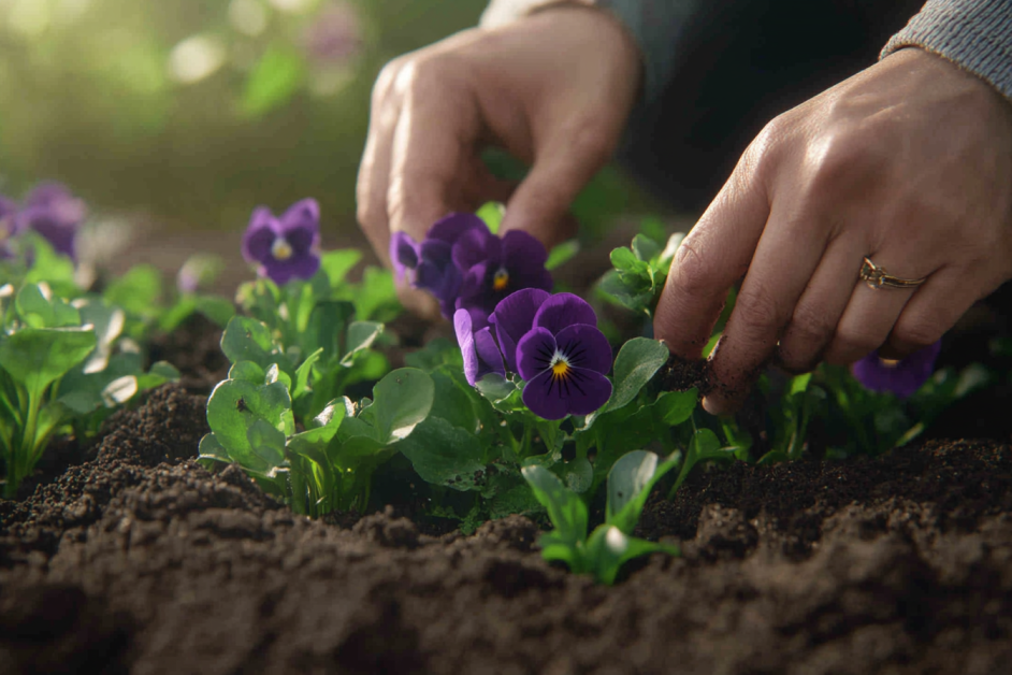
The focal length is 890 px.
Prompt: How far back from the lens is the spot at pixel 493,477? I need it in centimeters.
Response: about 29.7 cm

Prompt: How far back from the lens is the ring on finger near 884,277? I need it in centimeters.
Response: about 28.3 cm

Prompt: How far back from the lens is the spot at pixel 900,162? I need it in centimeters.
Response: about 26.4 cm

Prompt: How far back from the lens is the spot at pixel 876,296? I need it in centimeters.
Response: about 28.8 cm

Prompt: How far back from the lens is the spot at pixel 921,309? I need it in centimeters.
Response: about 29.4 cm

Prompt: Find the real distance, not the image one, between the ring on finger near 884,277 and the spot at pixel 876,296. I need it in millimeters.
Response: about 7 mm

